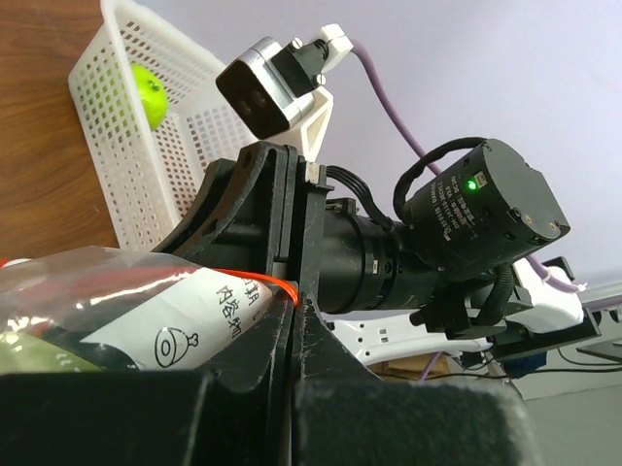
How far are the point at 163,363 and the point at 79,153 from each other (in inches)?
14.80

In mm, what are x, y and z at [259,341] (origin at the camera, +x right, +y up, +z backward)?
(-14, -26, -94)

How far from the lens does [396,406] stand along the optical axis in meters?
0.032

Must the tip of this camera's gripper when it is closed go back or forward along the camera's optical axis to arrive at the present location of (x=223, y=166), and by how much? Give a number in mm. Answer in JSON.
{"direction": "forward", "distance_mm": 48}

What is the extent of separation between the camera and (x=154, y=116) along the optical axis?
422 millimetres

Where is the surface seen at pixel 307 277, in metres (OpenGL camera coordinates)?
(-0.004, -0.018, -0.166)

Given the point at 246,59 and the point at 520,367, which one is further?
the point at 520,367

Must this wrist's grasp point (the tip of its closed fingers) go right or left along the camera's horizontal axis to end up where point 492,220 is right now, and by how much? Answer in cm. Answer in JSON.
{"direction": "right", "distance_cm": 8.6}

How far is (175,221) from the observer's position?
339mm

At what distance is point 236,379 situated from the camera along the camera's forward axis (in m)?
0.069

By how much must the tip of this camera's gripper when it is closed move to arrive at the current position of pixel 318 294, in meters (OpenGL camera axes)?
(0.009, -0.004, -0.038)

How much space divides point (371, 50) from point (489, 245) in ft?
1.665

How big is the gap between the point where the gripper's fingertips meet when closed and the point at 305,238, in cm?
2.9

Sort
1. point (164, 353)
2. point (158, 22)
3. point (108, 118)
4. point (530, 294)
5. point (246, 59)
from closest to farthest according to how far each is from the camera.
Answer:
point (164, 353) < point (246, 59) < point (530, 294) < point (108, 118) < point (158, 22)

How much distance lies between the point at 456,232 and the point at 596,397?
300.9cm

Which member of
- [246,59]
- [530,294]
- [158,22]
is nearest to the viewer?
[246,59]

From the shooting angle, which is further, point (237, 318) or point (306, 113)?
point (306, 113)

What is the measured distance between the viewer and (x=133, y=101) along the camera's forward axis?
0.336 m

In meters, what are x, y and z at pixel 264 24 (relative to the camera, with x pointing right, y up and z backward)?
(-0.083, 0.336, -0.597)

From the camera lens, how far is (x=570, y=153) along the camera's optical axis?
61.1cm

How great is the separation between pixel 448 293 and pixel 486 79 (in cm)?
47.3

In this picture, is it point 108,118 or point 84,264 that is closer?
point 84,264

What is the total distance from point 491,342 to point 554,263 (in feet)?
0.380

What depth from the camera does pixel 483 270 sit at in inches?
7.77

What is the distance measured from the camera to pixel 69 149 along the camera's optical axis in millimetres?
383

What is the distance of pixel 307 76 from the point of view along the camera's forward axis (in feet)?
0.611

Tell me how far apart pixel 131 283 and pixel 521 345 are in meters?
0.453
